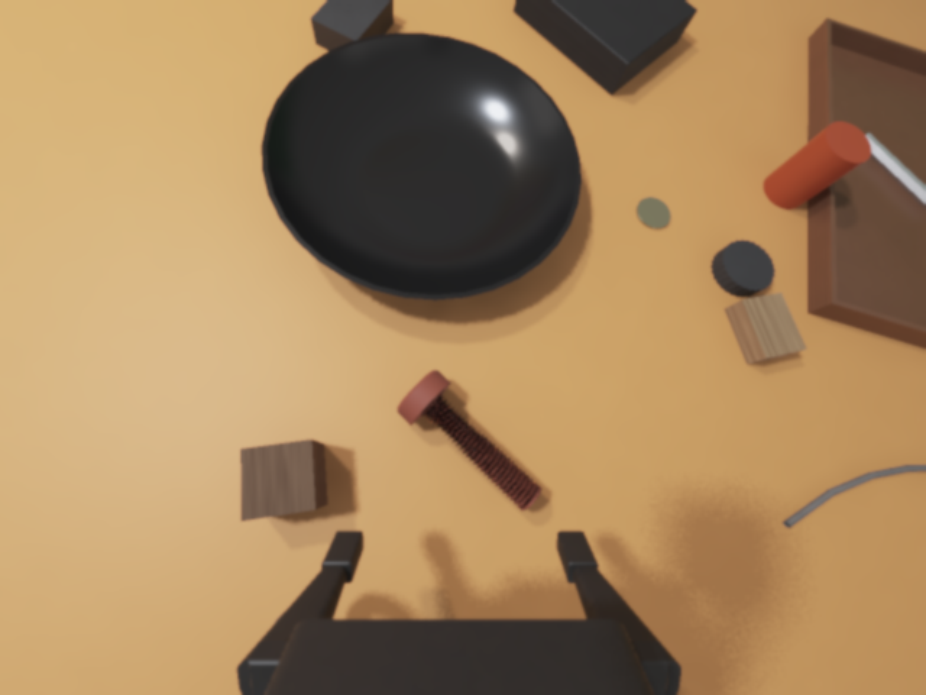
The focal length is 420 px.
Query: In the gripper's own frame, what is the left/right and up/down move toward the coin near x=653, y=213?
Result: 5.2 in right, 5.2 in up
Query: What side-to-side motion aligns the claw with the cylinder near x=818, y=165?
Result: 9.1 in right
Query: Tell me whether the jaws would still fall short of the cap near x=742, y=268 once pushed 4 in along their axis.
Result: yes
